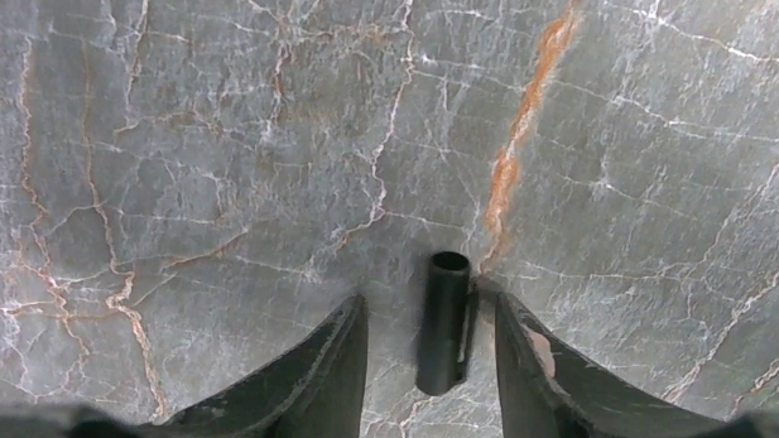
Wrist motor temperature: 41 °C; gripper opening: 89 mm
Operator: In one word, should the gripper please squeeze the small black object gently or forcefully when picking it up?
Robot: Gently
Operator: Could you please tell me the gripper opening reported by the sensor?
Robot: The reported gripper opening is 89 mm.
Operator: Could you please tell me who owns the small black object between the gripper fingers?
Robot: Can't tell from the photo.
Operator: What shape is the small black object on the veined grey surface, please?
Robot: It is a narrow cylinder with a round opening at one end.
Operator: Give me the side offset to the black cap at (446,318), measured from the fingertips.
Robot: Something like 0.4cm right.
